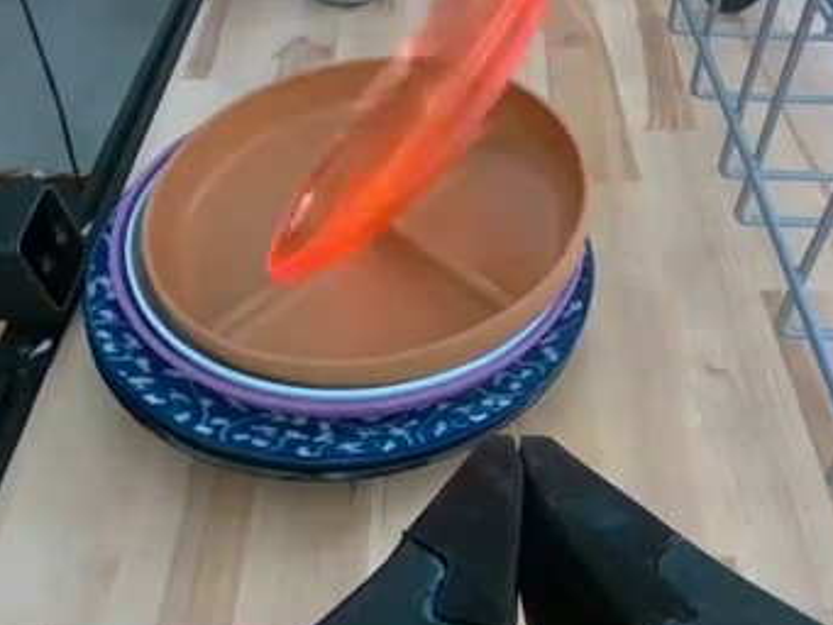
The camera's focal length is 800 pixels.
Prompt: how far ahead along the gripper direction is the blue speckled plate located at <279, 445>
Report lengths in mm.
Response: 150 mm

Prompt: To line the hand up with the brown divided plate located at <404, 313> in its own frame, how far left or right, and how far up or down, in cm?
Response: 3.4 cm to the left; 4.4 cm down

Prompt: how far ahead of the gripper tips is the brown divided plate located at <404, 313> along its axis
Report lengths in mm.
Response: 192 mm

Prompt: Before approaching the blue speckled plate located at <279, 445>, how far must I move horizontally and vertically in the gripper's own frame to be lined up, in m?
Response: 0.075 m to the left; 0.077 m down

